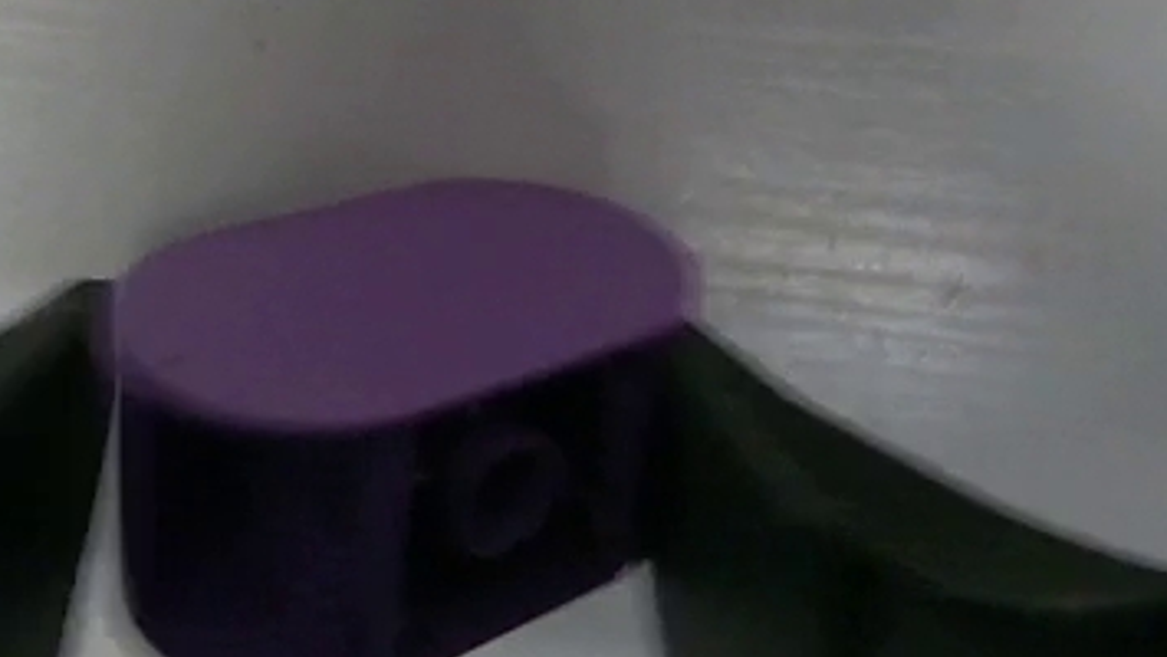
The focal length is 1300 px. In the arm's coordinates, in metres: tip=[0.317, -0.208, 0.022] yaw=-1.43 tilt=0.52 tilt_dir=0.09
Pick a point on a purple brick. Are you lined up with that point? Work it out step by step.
Purple brick: pixel (386, 428)
Spot straight below the gripper: (365, 320)
Error right in the image ≈ 0.003 m
Error up in the image ≈ 0.011 m, ignoring height (the point only appears below the landing spot because of the viewpoint)
Image right, in the arm's axes = (cos(yaw), sin(yaw)) = (cos(-1.43), sin(-1.43)) = (0.140, -0.990)
Image up, in the arm's axes = (-sin(yaw), cos(yaw)) = (0.990, 0.140)
Move = error right · image right + error up · image up = 0.003 · (0.140, -0.990) + 0.011 · (0.990, 0.140) = (0.011, -0.001) m
New position = tip + move = (0.317, -0.208) + (0.011, -0.001) = (0.328, -0.209) m
Length of the move = √(0.011² + (-0.001)²) = 0.011 m
Lined up (within 0.02 m)? 0.011 < 0.02, so yes
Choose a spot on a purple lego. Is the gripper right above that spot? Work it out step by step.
Purple lego: pixel (392, 346)
Spot straight below the gripper: (365, 320)
Error right in the image ≈ 0.003 m
Error up in the image ≈ 0.013 m, ignoring height (the point only appears below the landing spot because of the viewpoint)
Image right, in the arm's axes = (cos(yaw), sin(yaw)) = (cos(-1.43), sin(-1.43)) = (0.140, -0.990)
Image up, in the arm's axes = (-sin(yaw), cos(yaw)) = (0.990, 0.140)
Move = error right · image right + error up · image up = 0.003 · (0.140, -0.990) + 0.013 · (0.990, 0.140) = (0.013, -0.001) m
New position = tip + move = (0.317, -0.208) + (0.013, -0.001) = (0.330, -0.209) m
Length of the move = √(0.013² + (-0.001)²) = 0.013 m
Lined up (within 0.02 m)? 0.013 < 0.02, so yes
